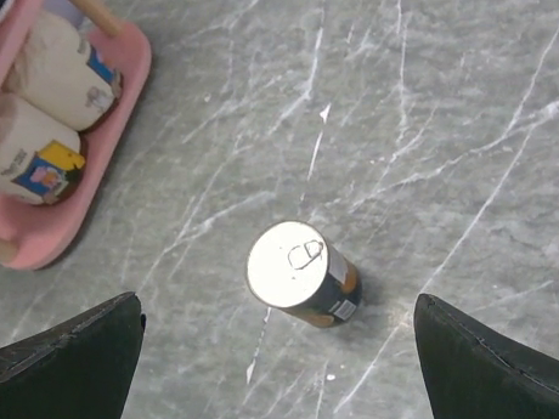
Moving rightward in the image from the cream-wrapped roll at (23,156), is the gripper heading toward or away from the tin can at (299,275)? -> toward
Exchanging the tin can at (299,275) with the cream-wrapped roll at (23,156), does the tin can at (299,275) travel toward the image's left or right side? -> left
